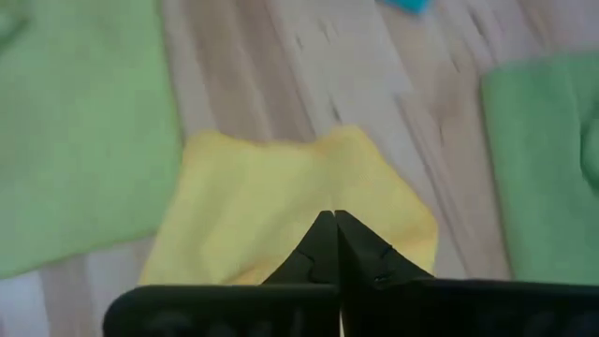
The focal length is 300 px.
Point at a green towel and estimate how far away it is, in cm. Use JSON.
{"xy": [539, 93], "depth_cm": 24.4}
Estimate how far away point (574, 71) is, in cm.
26.2
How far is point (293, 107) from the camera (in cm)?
26.8
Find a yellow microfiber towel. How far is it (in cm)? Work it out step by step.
Location: (256, 188)
Edge pixels: (168, 210), (419, 200)
Apparent span = sqrt((419 - 168)**2 + (210 - 200)**2) = 251 px
Actual span ~ 20.3 cm
Distance = focal length * actual span / apparent span = 300 * 20.3 / 251 = 24.3 cm
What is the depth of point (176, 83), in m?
0.275
